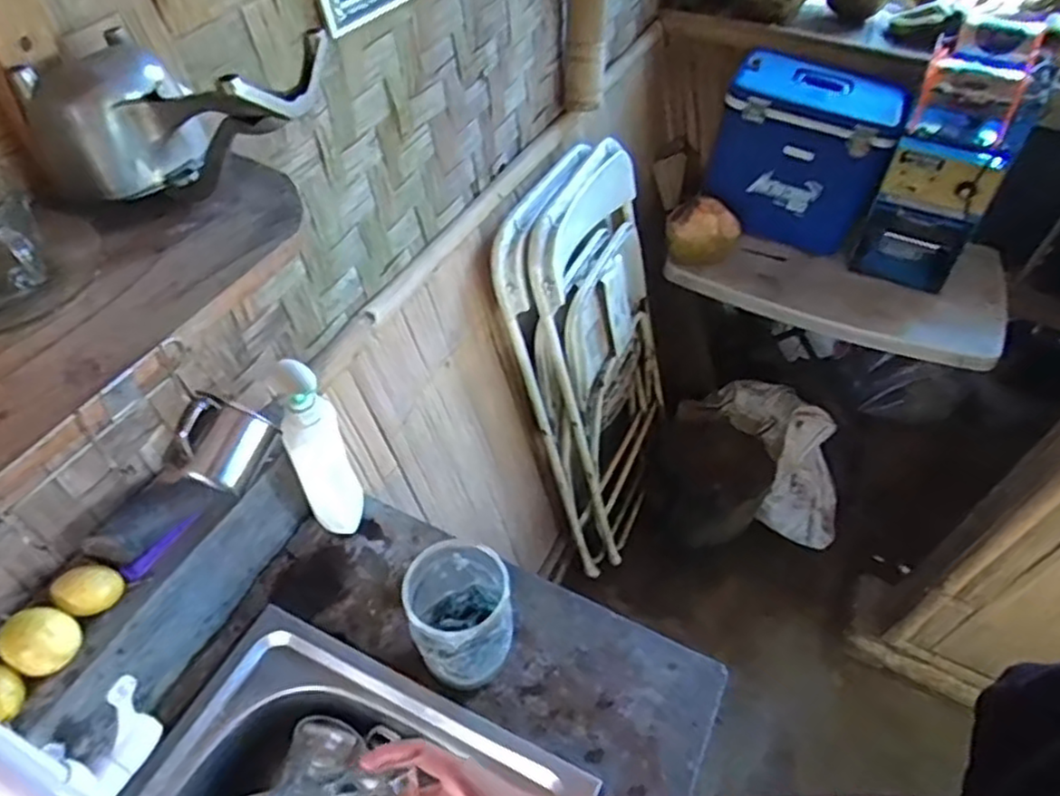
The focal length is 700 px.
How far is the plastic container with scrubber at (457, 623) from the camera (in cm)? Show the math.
Edges: (457, 539), (457, 689)
True size ~ 15.2 cm
Size in the image = 689 - 539 = 150 px
Depth = focal length * true size / size in the image = 700 * 15.2 / 150 = 70.9 cm
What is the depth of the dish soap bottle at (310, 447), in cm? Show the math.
Edges: (286, 359), (346, 534)
True size ~ 20.5 cm
Size in the image = sqrt((346 - 286)**2 + (534 - 359)**2) = 185 px
Depth = focal length * true size / size in the image = 700 * 20.5 / 185 = 77.6 cm
